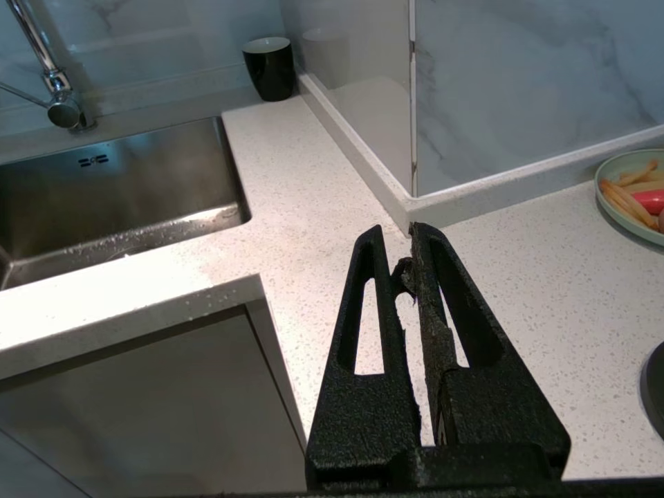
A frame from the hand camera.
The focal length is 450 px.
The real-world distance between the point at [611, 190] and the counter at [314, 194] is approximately 15.0 in.
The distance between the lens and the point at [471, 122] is 18.6 in.
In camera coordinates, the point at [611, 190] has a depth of 20.1 in.
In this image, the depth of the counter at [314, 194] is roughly 24.7 in.
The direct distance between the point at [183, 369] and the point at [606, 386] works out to 19.1 in.
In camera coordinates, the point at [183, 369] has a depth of 23.3 in.
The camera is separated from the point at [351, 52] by 22.5 in.
